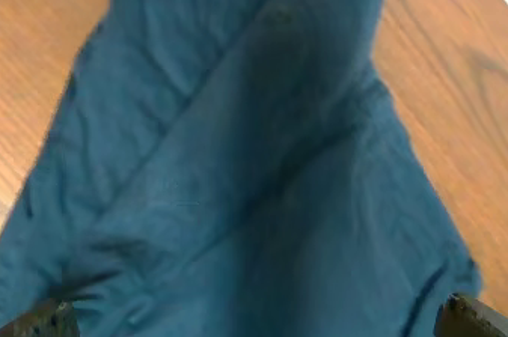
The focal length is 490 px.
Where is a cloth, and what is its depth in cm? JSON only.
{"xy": [229, 217], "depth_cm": 36.4}
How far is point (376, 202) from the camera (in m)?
0.455
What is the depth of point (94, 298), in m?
0.338
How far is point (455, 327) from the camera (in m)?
0.088
